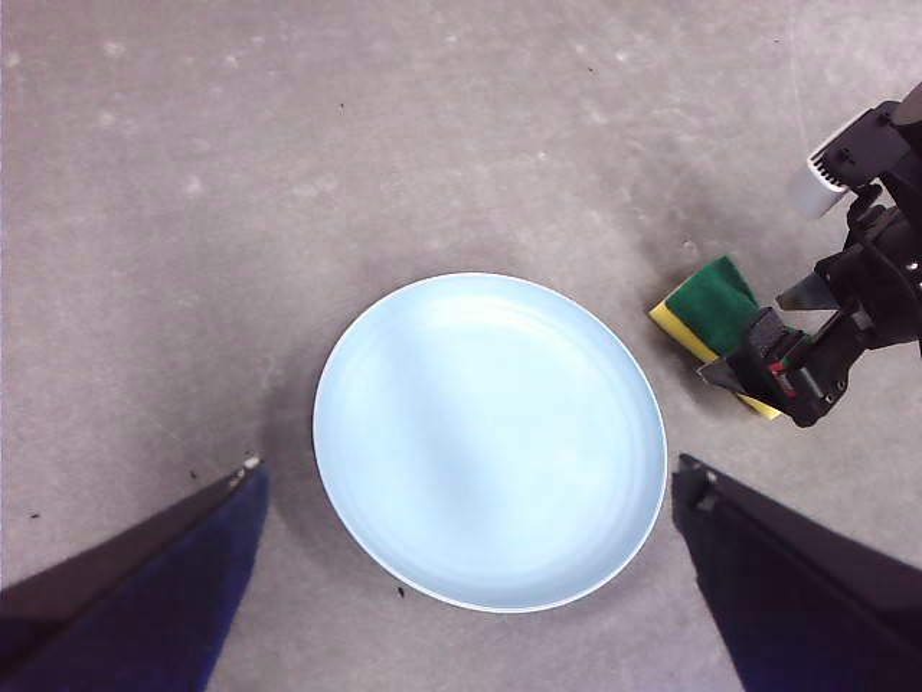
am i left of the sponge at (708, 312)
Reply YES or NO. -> YES
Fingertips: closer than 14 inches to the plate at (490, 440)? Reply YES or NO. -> YES
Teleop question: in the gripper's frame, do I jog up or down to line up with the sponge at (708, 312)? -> down
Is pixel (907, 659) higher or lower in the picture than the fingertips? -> lower
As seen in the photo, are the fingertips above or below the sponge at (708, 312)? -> below
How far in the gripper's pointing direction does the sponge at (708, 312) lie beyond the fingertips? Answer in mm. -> approximately 314 millimeters
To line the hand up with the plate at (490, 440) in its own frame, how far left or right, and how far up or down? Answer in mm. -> 10 millimeters to the right and 116 millimeters down
